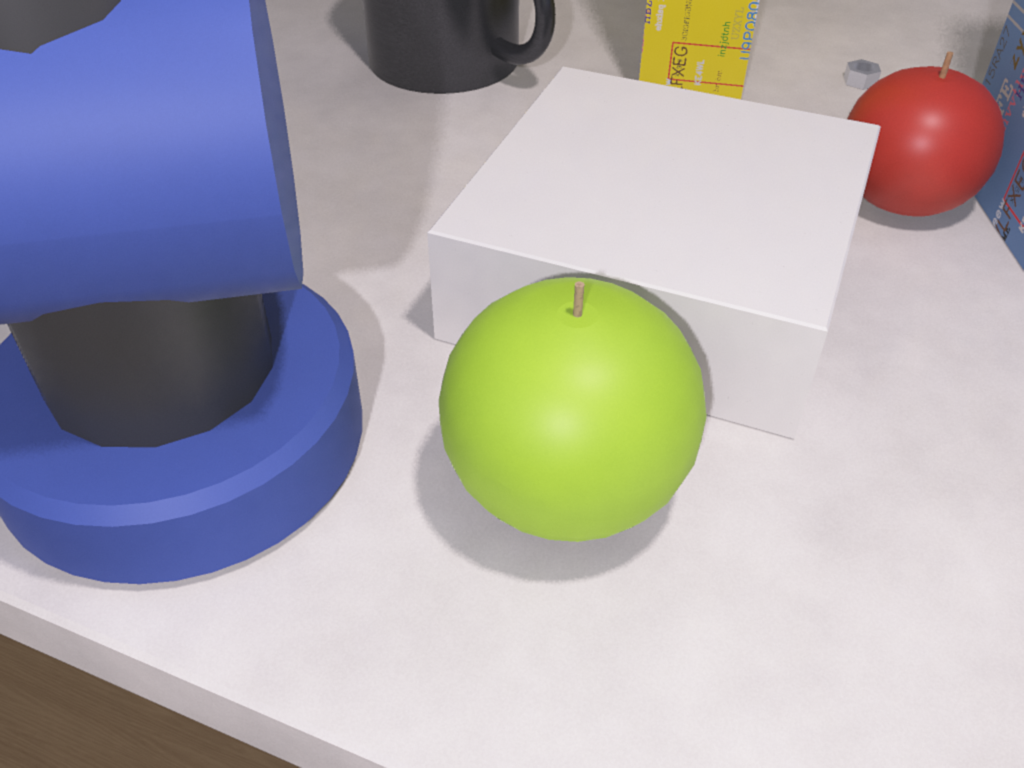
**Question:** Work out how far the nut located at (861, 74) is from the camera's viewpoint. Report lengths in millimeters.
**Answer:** ~495mm

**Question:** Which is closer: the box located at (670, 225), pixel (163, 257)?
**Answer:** pixel (163, 257)

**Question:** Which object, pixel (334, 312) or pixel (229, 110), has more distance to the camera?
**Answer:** pixel (334, 312)

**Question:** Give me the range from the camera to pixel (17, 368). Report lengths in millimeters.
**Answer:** ~293mm

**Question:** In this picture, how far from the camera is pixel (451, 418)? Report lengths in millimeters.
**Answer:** ~262mm

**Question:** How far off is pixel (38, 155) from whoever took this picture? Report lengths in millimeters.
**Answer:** ~197mm

